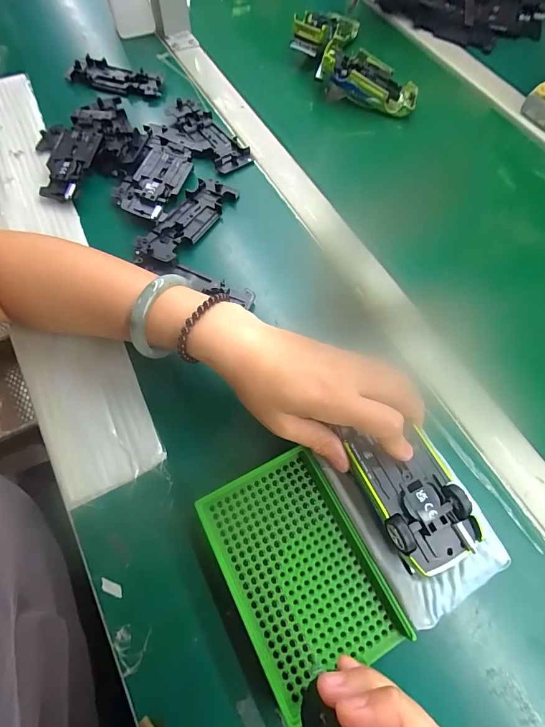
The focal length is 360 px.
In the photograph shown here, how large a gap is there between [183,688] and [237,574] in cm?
7.4

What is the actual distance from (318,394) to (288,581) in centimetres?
13.1

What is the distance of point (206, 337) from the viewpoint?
236 millimetres

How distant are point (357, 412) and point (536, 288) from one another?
63.5 cm

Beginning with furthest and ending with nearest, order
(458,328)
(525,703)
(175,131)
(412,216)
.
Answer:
(458,328) → (412,216) → (175,131) → (525,703)

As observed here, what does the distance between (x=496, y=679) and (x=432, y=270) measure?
0.664 metres

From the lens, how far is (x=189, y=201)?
0.382 m

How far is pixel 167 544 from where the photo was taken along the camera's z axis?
0.262 m

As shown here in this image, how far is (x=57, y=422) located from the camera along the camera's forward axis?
0.946 feet

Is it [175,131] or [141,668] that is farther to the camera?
[175,131]

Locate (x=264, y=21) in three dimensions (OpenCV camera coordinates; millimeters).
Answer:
(-18, -807, 848)

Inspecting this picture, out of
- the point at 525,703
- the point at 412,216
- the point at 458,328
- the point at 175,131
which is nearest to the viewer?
the point at 525,703

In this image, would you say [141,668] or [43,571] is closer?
[141,668]

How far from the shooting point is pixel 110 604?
0.243m

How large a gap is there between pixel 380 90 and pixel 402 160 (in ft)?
0.500

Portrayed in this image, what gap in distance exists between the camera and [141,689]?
227 millimetres

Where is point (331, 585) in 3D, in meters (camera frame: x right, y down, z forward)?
(0.040, 0.149, 0.242)

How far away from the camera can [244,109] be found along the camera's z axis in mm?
456

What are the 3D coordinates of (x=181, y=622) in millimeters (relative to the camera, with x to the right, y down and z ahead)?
(-62, 177, 245)

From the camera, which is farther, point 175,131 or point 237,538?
point 175,131

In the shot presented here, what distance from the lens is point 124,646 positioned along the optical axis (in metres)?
0.234

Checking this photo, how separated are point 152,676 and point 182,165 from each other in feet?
1.473

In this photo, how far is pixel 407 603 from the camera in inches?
8.96
